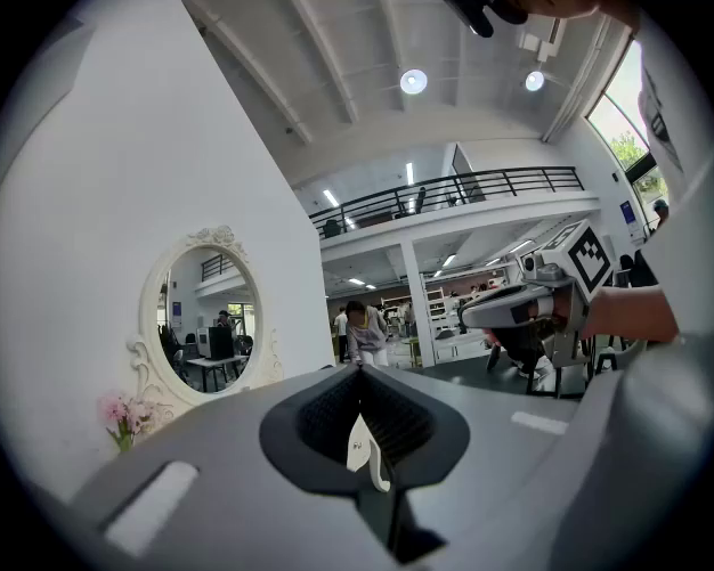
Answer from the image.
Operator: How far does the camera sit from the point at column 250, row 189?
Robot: 0.798m
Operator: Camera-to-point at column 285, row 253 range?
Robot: 1.067m
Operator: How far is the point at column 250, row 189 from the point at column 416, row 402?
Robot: 1.127m
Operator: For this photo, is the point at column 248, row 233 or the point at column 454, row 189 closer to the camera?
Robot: the point at column 248, row 233
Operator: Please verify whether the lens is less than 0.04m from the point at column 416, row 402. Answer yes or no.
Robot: no
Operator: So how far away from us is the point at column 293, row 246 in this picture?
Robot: 1.185m
